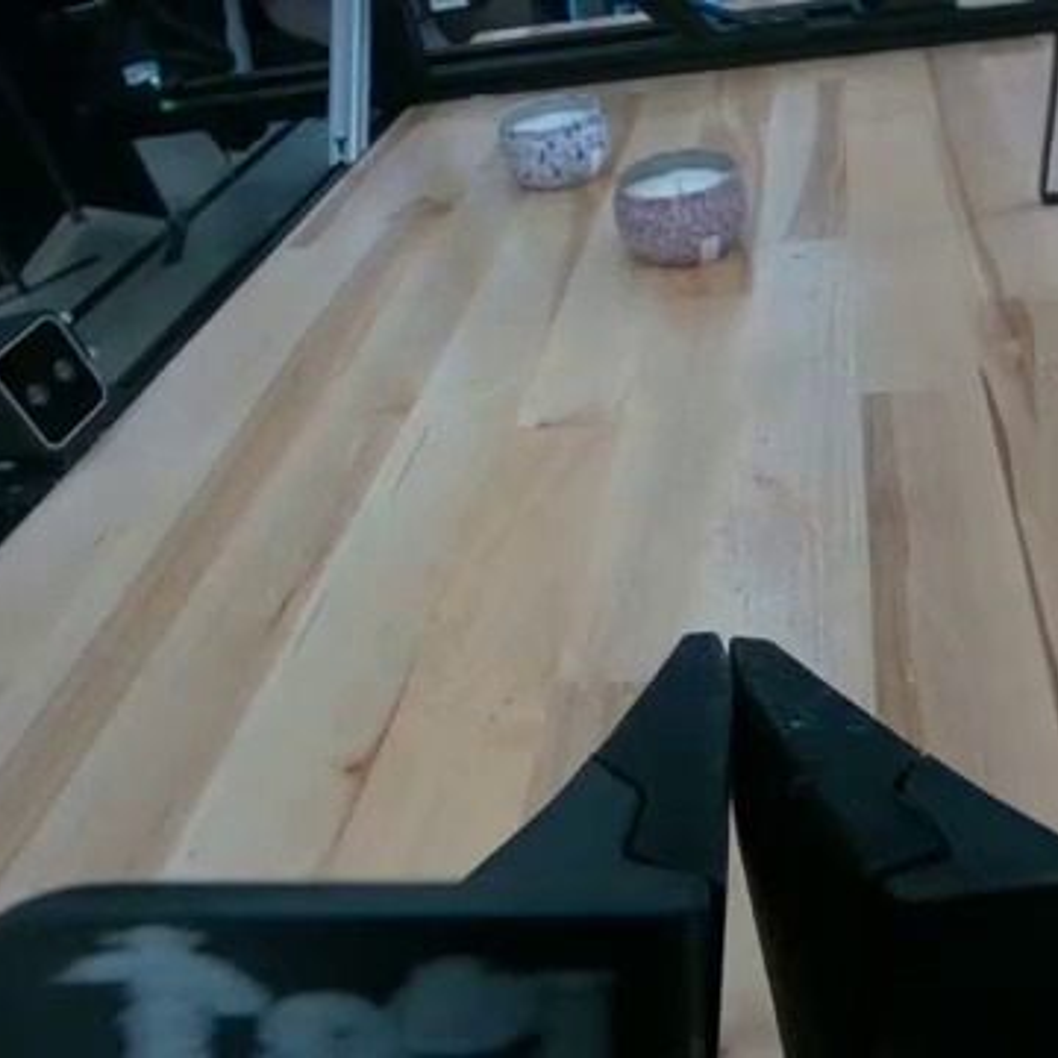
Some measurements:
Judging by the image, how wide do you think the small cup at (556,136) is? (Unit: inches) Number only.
2.4
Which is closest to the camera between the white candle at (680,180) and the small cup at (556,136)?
white candle
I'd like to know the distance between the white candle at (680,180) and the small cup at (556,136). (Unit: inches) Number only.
4.7
